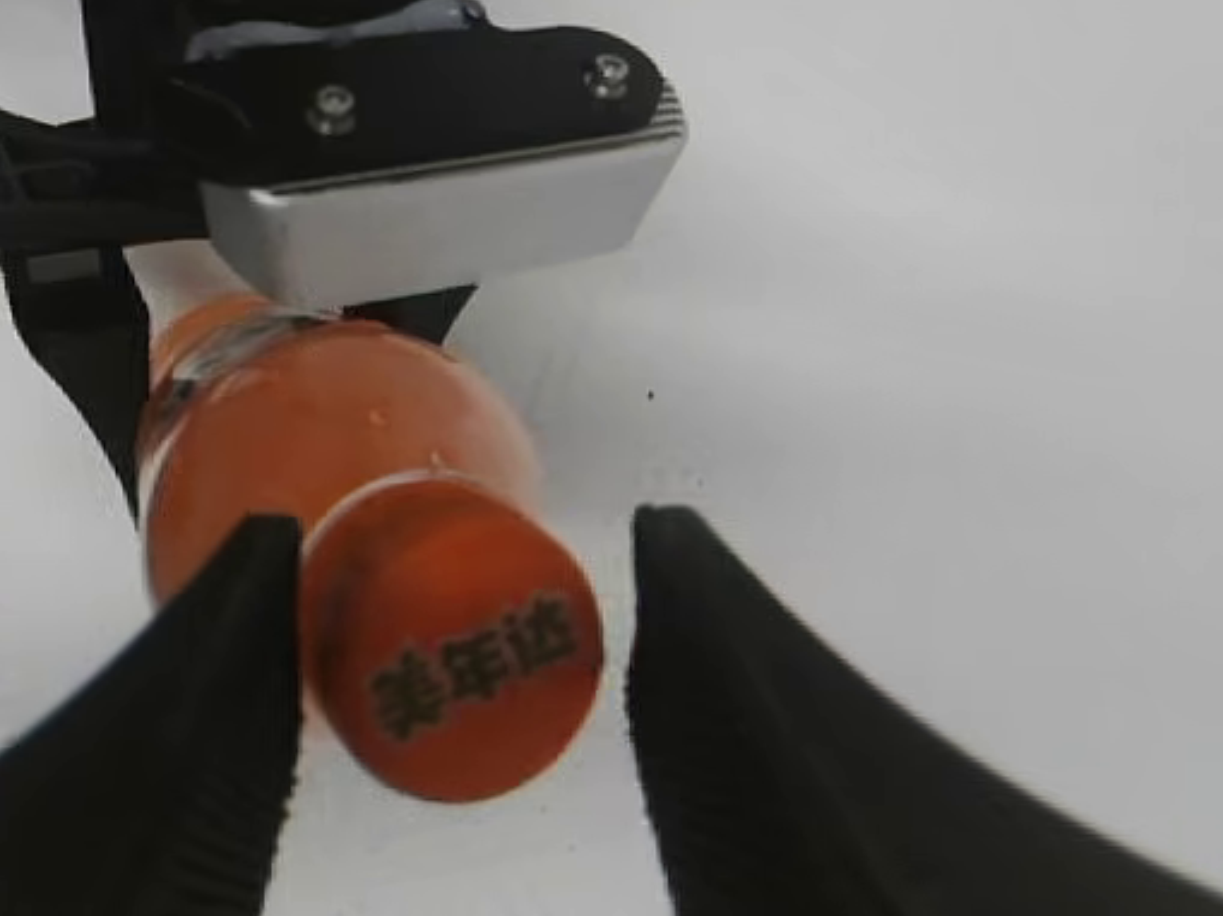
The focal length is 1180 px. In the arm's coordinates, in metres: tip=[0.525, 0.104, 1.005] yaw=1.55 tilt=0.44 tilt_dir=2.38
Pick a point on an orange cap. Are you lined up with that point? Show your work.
Orange cap: at (460, 664)
Spot straight below the gripper: (474, 604)
Error right in the picture ≈ -0.003 m
Error up in the picture ≈ -0.004 m
Picture right, in the arm's axes = (cos(yaw), sin(yaw)) = (cos(1.55), sin(1.55)) = (0.021, 1.000)
Picture up, in the arm's axes = (-sin(yaw), cos(yaw)) = (-1.000, 0.021)
Move = error right * picture right + error up * picture up = -0.003 * (0.021, 1.000) + (-0.004) * (-1.000, 0.021) = (0.004, -0.003) m
Goal = tip + move = (0.525, 0.104) + (0.004, -0.003) = (0.529, 0.101) m
Length of the move = sqrt(0.004^2 + (-0.003)^2) = 0.005 m
Lined up (within 0.02 m)? 0.005 < 0.02, so yes
